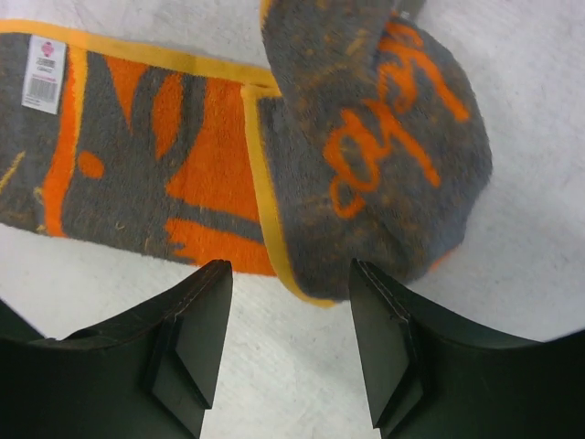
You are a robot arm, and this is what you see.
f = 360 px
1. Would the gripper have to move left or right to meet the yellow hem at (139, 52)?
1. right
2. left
2.
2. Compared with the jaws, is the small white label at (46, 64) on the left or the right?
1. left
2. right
1.
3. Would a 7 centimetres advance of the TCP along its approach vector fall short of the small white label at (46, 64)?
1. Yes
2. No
1.
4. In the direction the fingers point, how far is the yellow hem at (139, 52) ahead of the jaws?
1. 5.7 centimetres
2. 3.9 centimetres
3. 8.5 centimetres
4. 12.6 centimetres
4.
